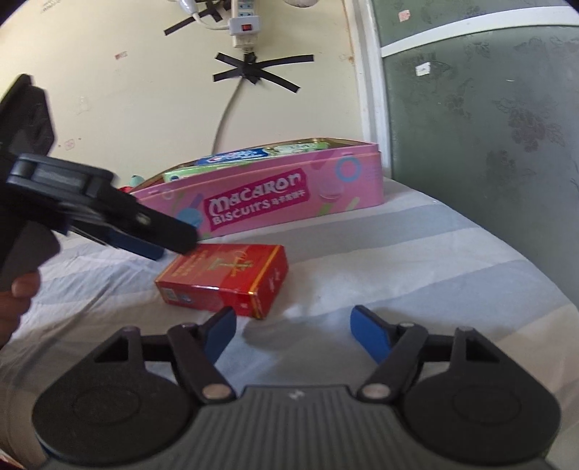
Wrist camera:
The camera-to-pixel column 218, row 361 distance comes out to fourteen centimetres.
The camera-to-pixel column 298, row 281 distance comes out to nineteen centimetres.
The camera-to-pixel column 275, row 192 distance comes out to twenty-seven centimetres.
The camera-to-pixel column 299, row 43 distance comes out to fifty centimetres.
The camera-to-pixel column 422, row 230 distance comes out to twenty-three centimetres.
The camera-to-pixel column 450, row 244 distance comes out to twenty-one centimetres.
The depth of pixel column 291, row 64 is fifty-two centimetres.
